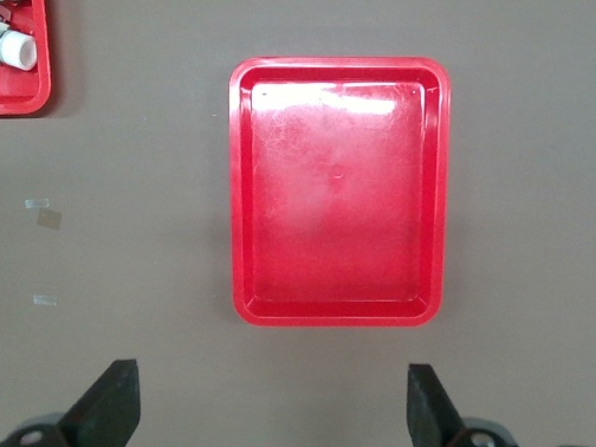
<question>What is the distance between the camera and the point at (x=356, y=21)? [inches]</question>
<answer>21.7 in</answer>
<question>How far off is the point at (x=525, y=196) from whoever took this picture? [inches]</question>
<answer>22.9 in</answer>
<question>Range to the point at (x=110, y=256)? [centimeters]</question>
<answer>61.1 cm</answer>
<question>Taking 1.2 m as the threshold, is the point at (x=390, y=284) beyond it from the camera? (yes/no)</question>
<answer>no</answer>
